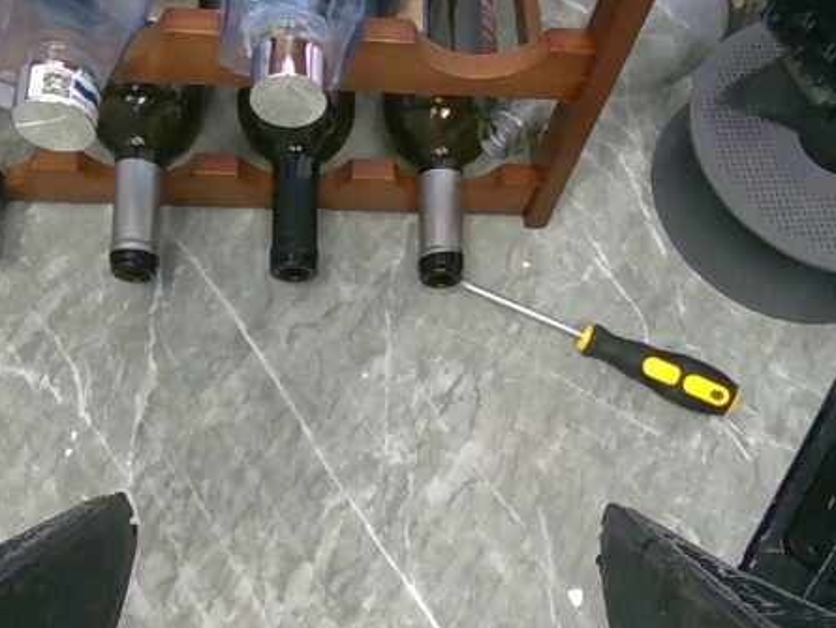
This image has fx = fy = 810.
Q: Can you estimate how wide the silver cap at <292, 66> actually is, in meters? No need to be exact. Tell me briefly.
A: The width of the silver cap at <292, 66> is 0.03 m.
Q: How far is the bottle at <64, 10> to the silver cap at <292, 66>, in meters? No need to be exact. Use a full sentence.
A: The real-world distance between the bottle at <64, 10> and the silver cap at <292, 66> is approximately 0.10 m.
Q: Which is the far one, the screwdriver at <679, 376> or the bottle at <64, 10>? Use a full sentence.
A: Of the screwdriver at <679, 376> and the bottle at <64, 10>, the camera is farther from the screwdriver.
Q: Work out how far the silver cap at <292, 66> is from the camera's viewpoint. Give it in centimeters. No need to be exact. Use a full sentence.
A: Along the camera's viewing axis, the silver cap at <292, 66> is 35 cm out.
